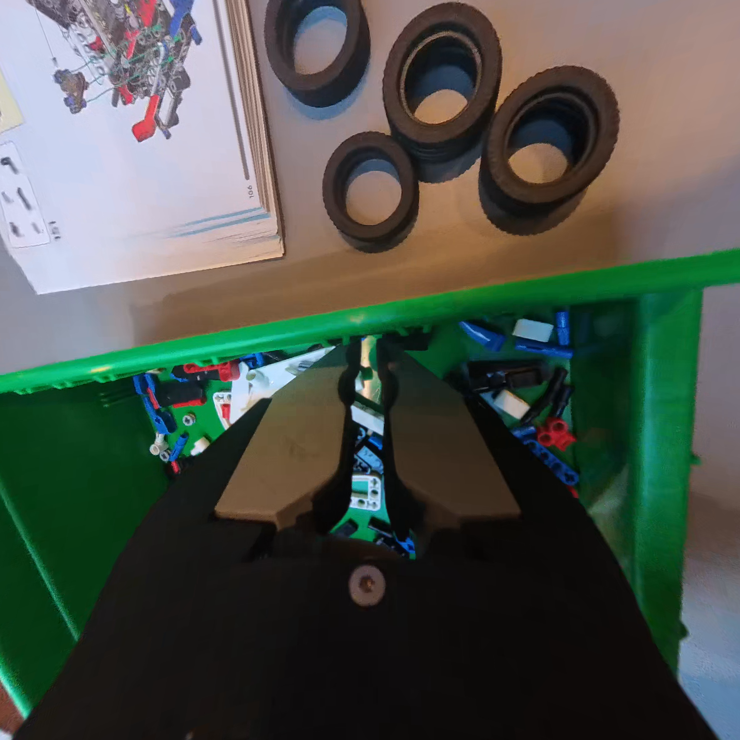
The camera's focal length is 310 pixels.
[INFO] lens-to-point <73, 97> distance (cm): 15.9
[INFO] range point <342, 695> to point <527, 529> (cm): 4.2
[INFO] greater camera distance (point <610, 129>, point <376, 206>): point <376, 206>
